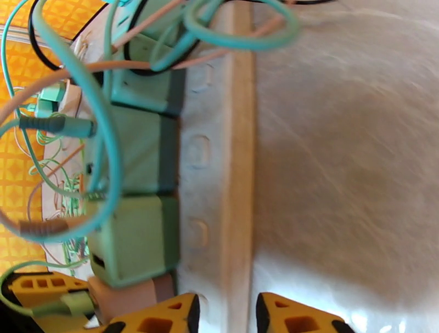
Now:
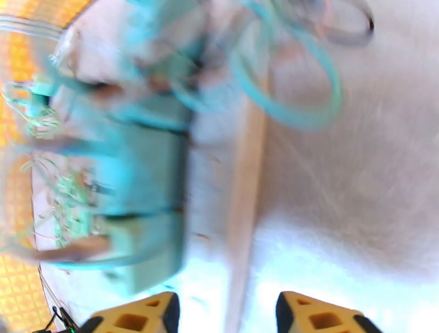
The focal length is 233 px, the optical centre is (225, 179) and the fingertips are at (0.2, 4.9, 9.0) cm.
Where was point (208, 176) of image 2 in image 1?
[198, 156]
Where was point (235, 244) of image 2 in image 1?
[232, 226]
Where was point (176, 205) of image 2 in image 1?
[169, 190]
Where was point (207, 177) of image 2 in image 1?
[197, 156]
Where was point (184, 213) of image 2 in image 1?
[178, 199]
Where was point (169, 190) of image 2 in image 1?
[159, 170]
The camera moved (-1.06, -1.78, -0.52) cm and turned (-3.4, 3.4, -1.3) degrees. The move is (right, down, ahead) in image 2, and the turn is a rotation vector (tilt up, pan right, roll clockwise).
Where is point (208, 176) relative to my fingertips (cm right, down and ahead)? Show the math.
Same point in image 1: (198, 156)
Lens distortion: small
With the camera's turn undone = (198, 156) rotated by (3.4, -3.4, 1.3) degrees = (184, 141)
Shift in y = 141 - 176 = -35 px
Pixels from centre = 141 - 179 = -38 px
Depth = (focal length · move down - pixels from centre · move ahead) / shift = (233 · (-1.78) - (-38) · (-0.52)) / (-35) = (-414.74 - 19.76) / (-35) = -434.5 / (-35) = 12.4 cm
Right of the camera = (x - centre x) · depth / focal length = (208 - 225) · 12.4 / 233 = -0.9 cm
Down from the camera = (y - centre y) · depth / focal length = (176 - 179) · 12.4 / 233 = -0.2 cm
Offset = (right, down, depth) - fingertips = (-0.9, -0.2, 12.4) - (0.2, 4.9, 9.0) = (-1.1, -5.1, 3.4) cm
Between the fingers? no
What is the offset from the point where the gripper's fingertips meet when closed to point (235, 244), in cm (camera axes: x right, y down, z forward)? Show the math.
Same point in image 1: (232, 226)
Lens distortion: small
With the camera's turn undone = (232, 226) rotated by (3.4, -3.4, 1.3) degrees = (217, 212)
Shift in y = 212 - 244 = -32 px
Pixels from centre = 212 - 179 = 33 px
Depth = (focal length · move down - pixels from centre · move ahead) / shift = (233 · (-1.78) - 33 · (-0.52)) / (-32) = (-414.74 - (-17.16)) / (-32) = -397.58 / (-32) = 12.4 cm
Right of the camera = (x - centre x) · depth / focal length = (235 - 225) · 12.4 / 233 = 0.5 cm
Down from the camera = (y - centre y) · depth / focal length = (244 - 179) · 12.4 / 233 = 3.5 cm
Offset = (right, down, depth) - fingertips = (0.5, 3.5, 12.4) - (0.2, 4.9, 9.0) = (0.3, -1.4, 3.4) cm
Between the fingers? no
